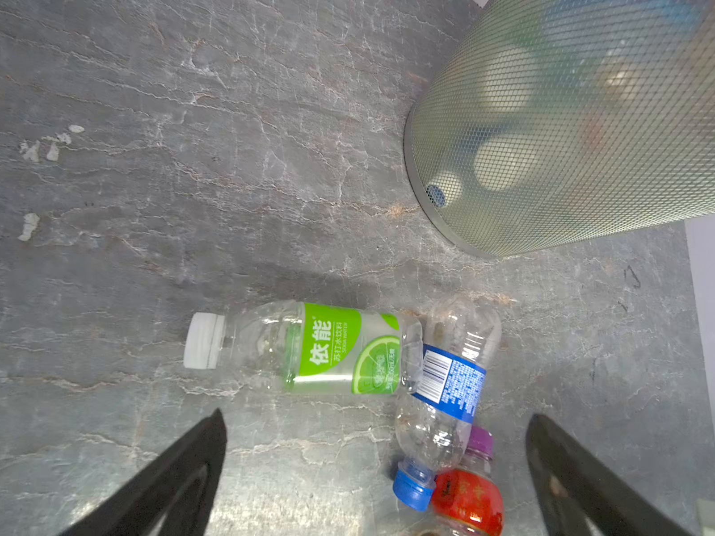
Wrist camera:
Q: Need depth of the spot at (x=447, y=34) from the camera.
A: ~40 centimetres
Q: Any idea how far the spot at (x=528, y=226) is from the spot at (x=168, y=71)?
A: ~33 centimetres
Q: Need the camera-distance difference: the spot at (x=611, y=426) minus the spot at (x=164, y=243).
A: ~17 centimetres
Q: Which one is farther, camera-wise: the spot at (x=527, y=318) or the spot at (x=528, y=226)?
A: The spot at (x=527, y=318)
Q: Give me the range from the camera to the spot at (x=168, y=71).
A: ~25 centimetres
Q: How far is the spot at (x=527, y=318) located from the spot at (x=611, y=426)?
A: ~19 centimetres
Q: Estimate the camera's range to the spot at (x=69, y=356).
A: ~19 centimetres
